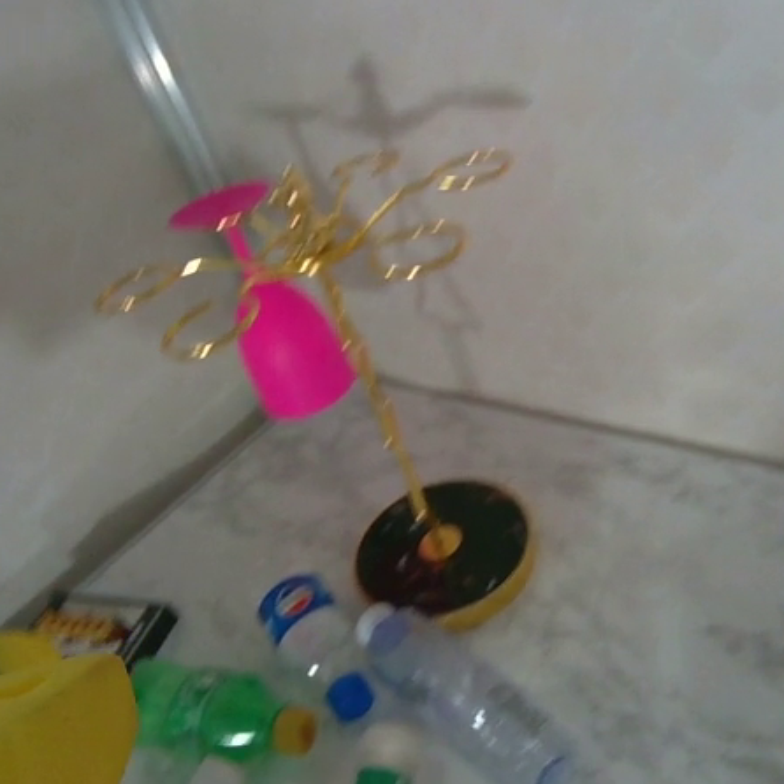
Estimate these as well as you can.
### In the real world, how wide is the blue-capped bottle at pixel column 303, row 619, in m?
~0.05 meters.

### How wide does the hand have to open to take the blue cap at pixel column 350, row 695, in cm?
~3 centimeters.

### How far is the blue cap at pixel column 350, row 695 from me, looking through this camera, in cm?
~47 centimeters.

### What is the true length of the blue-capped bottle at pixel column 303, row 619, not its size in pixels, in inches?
~5 inches.

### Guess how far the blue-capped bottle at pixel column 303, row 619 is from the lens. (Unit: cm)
~51 centimeters.

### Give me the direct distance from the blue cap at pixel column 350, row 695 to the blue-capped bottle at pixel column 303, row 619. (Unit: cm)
~7 centimeters.

